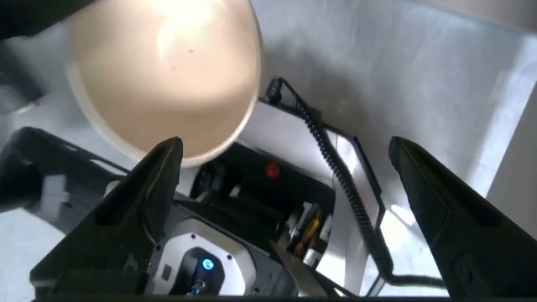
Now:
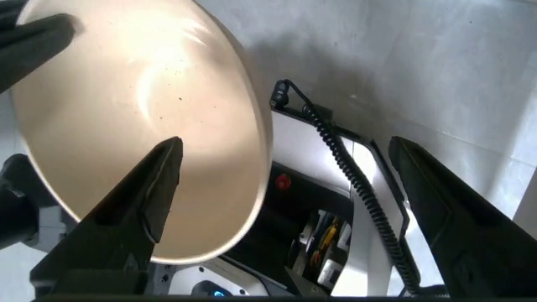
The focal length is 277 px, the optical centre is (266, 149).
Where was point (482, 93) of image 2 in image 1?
[455, 104]
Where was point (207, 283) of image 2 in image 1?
[198, 249]
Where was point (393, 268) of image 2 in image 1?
[369, 255]
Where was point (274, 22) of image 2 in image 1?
[273, 29]
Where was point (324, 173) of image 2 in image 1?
[309, 163]
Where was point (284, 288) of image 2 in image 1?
[268, 256]
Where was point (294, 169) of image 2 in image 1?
[282, 158]
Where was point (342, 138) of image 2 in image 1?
[327, 131]
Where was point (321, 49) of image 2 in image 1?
[314, 57]
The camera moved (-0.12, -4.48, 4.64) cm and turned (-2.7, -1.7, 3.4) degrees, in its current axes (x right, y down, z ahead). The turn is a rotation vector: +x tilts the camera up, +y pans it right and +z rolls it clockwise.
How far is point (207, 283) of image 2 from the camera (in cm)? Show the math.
In image 1: (198, 249)
Lens distortion: small
Without the rotation = (198, 249) rotated by (2.7, 1.7, -3.4) degrees = (213, 237)
Disparity in y = 237 - 283 = -46 px
Pixels from centre = 237 - 149 = 88 px
Depth = (focal length * move down - pixels from centre * move ahead) / disparity = (277 * (-4.48) - 88 * 4.64) / (-46) = (-1240.96 - 408.32) / (-46) = -1649.28 / (-46) = 35.9 cm
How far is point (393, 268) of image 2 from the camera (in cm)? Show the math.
In image 1: (369, 255)
Lens distortion: small
Without the rotation = (369, 255) rotated by (2.7, 1.7, -3.4) degrees = (382, 235)
Disparity in y = 235 - 268 = -33 px
Pixels from centre = 235 - 149 = 86 px
Depth = (focal length * move down - pixels from centre * move ahead) / disparity = (277 * (-4.48) - 86 * 4.64) / (-33) = (-1240.96 - 399.04) / (-33) = -1640 / (-33) = 49.7 cm
